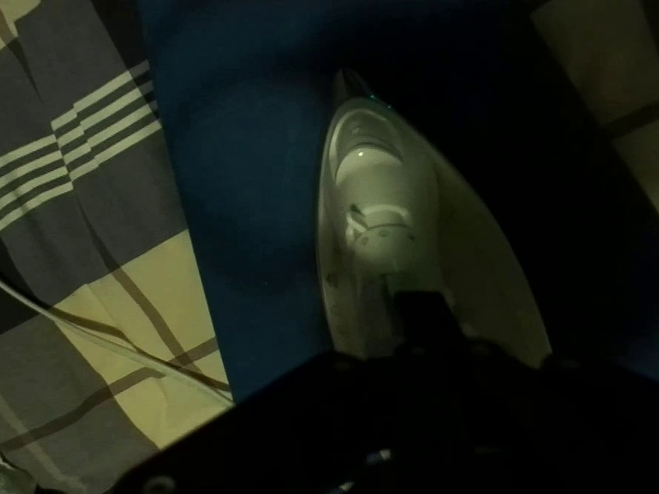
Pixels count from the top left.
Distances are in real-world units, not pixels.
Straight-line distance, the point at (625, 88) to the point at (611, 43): 2.4 cm.
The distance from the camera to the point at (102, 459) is 43.0 cm.
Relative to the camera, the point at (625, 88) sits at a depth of 29.0 cm.
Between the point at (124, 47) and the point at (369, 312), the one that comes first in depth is the point at (369, 312).
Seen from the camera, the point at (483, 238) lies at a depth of 26.4 cm.
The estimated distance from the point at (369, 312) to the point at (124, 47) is 23.1 cm.
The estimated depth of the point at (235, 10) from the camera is 29.8 cm.
